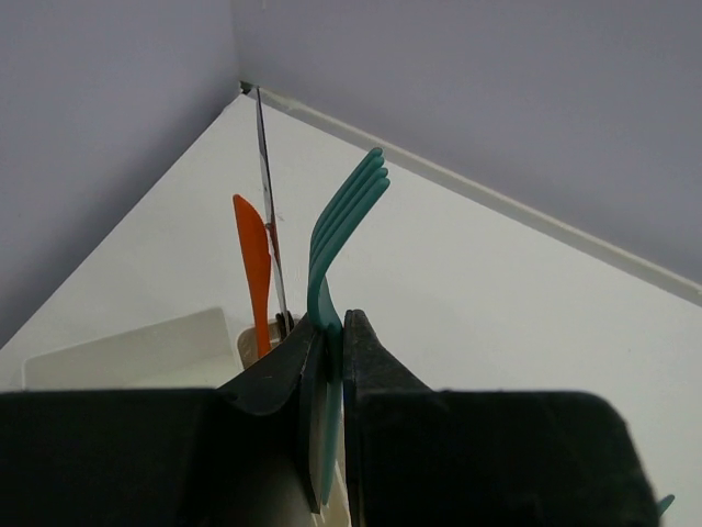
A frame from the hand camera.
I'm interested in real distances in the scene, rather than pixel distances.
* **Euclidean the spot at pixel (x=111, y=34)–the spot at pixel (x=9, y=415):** 16.0 inches
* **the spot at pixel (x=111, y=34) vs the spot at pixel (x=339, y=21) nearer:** the spot at pixel (x=111, y=34)
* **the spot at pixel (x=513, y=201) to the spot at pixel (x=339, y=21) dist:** 11.1 inches
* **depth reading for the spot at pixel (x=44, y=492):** 1.1 inches
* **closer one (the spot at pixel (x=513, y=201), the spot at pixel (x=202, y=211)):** the spot at pixel (x=202, y=211)
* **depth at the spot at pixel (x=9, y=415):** 1.3 inches
